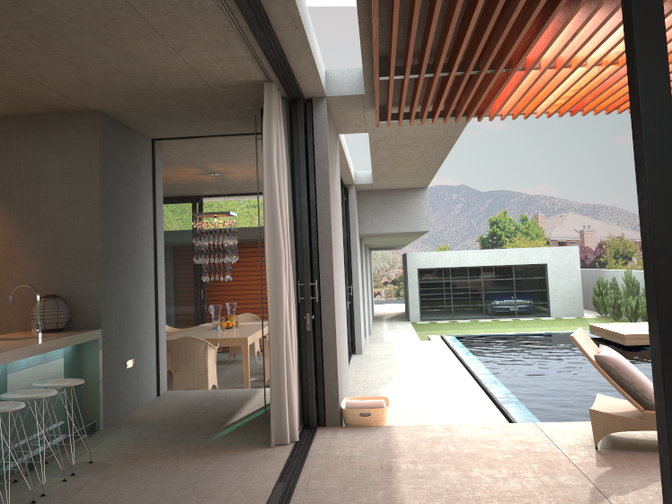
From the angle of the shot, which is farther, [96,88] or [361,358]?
[361,358]

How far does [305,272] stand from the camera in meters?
7.04

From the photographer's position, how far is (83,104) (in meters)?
7.07

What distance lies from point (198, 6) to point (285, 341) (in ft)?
9.77

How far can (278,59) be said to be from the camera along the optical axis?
5.73 m

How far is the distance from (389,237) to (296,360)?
1346cm

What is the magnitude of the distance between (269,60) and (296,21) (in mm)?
847

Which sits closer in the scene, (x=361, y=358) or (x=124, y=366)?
(x=124, y=366)

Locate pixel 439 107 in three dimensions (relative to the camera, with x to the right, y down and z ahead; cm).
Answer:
(92, -128, 702)

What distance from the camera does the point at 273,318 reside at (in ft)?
21.2

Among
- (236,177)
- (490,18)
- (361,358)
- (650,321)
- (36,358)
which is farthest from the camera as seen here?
(361,358)

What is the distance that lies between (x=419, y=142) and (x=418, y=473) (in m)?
5.64

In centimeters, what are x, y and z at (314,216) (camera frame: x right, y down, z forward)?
(-19, -33, 723)

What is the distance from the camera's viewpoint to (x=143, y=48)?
537 centimetres

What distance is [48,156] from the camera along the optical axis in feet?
24.2

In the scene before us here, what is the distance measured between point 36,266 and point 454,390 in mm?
5843

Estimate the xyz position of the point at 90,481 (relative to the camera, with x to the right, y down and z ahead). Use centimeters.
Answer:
(-168, 156, 549)

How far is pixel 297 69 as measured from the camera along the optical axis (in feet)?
20.3

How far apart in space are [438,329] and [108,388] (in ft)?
71.2

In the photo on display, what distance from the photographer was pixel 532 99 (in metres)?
6.85

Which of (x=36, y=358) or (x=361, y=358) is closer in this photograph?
(x=36, y=358)

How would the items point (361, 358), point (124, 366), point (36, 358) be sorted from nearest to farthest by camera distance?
point (36, 358) < point (124, 366) < point (361, 358)

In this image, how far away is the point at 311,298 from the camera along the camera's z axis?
7083 mm
